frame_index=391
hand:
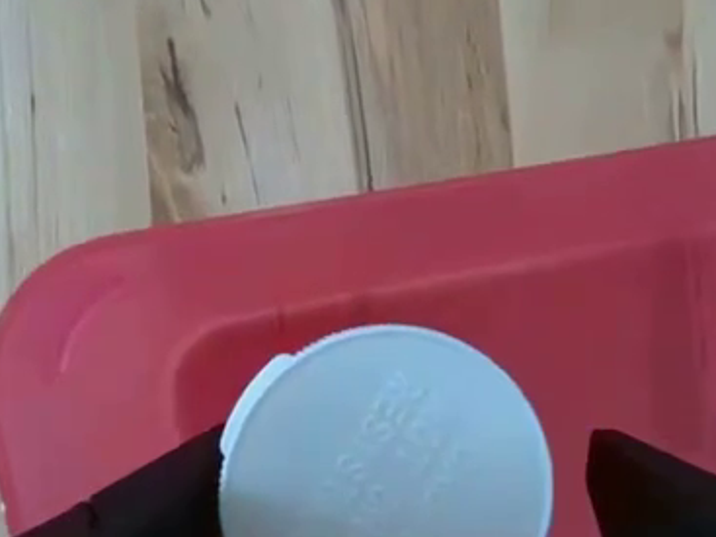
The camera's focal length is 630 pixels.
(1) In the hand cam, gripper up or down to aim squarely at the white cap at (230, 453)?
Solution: Up.
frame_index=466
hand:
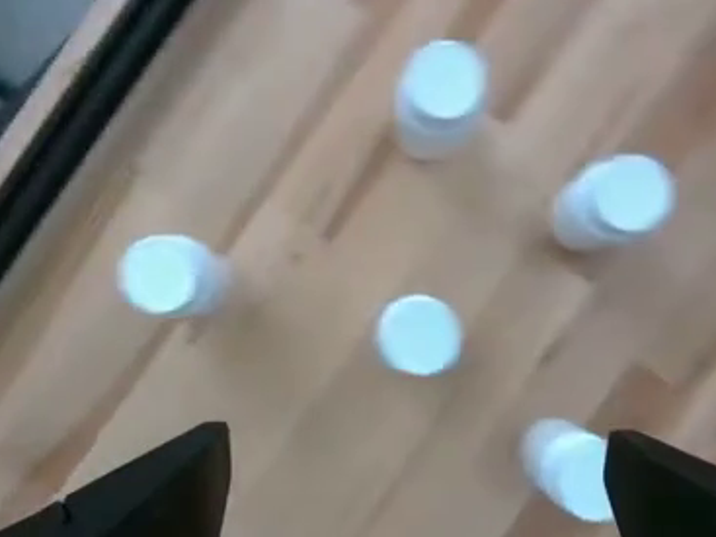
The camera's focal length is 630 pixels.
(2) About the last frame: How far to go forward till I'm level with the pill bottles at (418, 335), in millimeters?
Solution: 178mm.
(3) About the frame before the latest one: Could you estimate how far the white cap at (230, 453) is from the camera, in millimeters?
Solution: 82mm.
